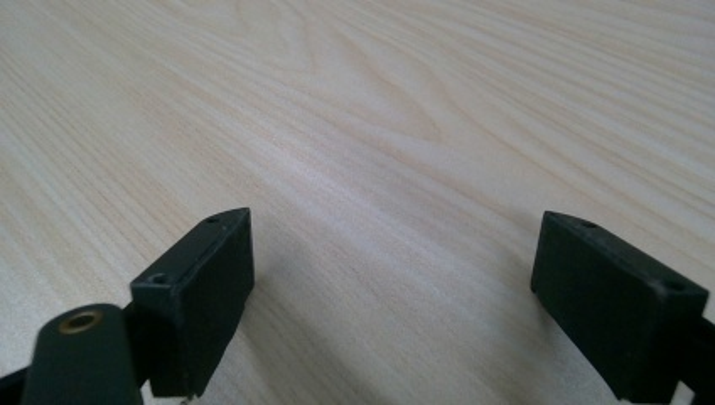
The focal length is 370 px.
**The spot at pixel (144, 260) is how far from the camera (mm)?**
It's about 106 millimeters away.

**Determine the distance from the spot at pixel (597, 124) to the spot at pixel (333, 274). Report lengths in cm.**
Around 10.9 centimeters, point to point.

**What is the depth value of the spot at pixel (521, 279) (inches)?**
4.1 inches from the camera.

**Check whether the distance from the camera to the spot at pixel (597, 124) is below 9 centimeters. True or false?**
False

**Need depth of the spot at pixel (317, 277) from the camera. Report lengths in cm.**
About 10.3 centimeters from the camera.

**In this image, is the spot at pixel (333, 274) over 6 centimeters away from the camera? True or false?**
True

